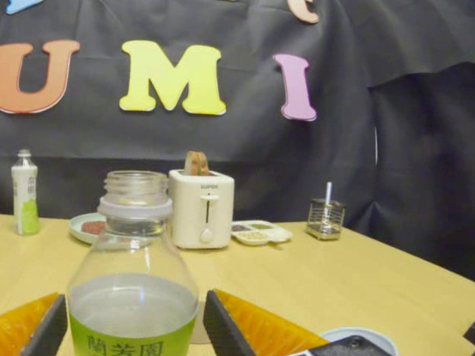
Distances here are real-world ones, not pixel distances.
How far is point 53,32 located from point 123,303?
1.005 metres

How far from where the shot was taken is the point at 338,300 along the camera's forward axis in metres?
0.353

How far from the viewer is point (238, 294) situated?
0.361 metres

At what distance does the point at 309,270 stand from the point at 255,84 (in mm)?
723

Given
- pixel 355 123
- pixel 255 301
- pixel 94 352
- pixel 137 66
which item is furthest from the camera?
pixel 355 123

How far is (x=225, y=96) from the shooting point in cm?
89.2

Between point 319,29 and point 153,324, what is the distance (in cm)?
136.0

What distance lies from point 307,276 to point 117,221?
0.412 m

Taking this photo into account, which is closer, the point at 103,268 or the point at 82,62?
the point at 103,268

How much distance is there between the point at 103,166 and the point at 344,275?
699 millimetres

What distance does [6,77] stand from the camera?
590 mm

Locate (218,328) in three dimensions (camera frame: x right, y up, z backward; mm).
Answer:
(-3, -88, -123)

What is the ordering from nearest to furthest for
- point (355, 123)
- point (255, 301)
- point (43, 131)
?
1. point (255, 301)
2. point (43, 131)
3. point (355, 123)

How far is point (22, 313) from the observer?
87 millimetres

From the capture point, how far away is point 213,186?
53.5 centimetres

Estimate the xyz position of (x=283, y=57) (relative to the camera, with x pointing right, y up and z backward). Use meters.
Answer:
(0.217, 0.527, -0.980)

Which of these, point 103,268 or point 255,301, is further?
point 255,301

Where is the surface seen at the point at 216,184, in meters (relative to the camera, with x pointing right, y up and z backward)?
(-0.040, -0.013, -0.537)

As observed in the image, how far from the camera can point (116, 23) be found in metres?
0.754

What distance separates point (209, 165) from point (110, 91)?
410 mm

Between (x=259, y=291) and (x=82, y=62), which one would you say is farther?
(x=82, y=62)

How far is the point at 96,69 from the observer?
727 millimetres

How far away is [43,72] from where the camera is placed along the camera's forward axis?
650mm
